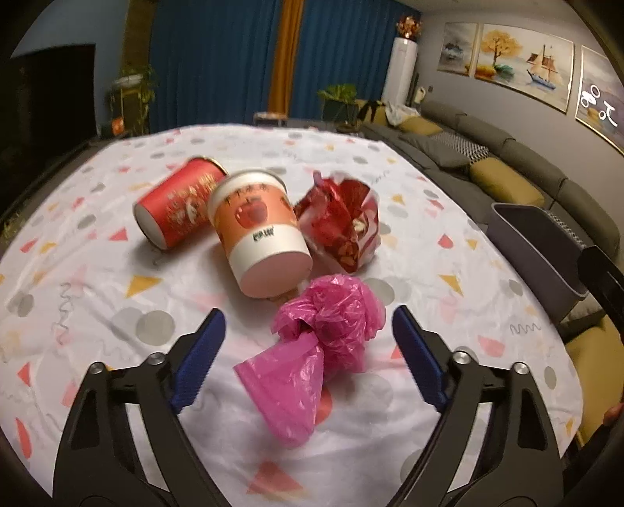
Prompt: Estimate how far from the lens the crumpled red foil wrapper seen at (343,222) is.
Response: 160 millimetres

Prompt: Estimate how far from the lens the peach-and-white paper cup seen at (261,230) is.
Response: 145 millimetres

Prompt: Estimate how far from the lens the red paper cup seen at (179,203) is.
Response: 172 millimetres

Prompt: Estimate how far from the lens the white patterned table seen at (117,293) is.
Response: 146 millimetres

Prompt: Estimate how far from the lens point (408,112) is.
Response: 2205 millimetres

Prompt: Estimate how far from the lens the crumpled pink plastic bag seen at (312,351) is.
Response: 98 millimetres

